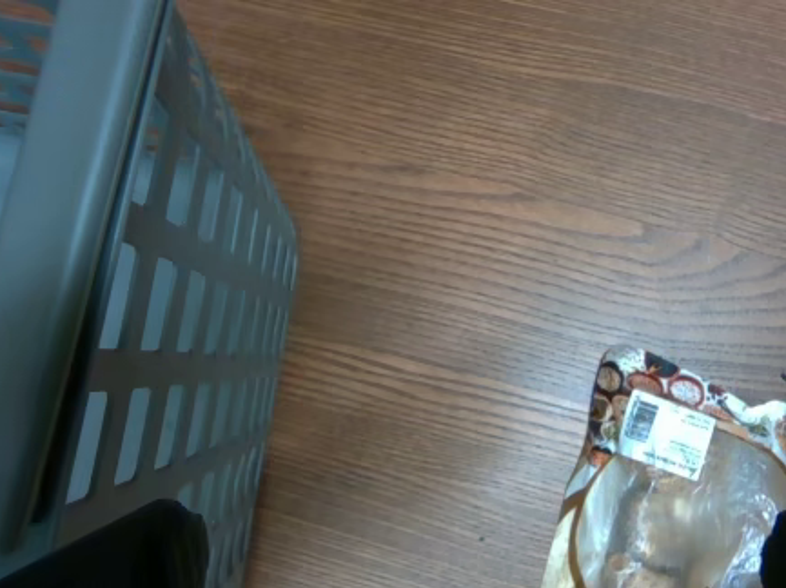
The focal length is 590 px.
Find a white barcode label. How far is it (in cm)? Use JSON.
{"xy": [665, 436], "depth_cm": 34.1}
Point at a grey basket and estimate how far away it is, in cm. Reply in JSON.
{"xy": [97, 233], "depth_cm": 11.0}
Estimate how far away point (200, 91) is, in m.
0.164
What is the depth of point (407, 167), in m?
0.383
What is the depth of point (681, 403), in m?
0.356
